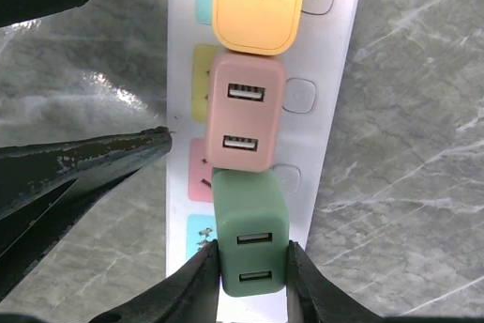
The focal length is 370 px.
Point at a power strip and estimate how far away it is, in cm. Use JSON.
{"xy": [313, 61], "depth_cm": 16.1}
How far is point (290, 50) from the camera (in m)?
0.159
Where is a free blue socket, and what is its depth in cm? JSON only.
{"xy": [201, 9], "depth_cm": 15.0}
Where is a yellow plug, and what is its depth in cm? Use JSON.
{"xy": [255, 13], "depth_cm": 11.4}
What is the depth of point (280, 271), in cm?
14.1
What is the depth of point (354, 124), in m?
0.206
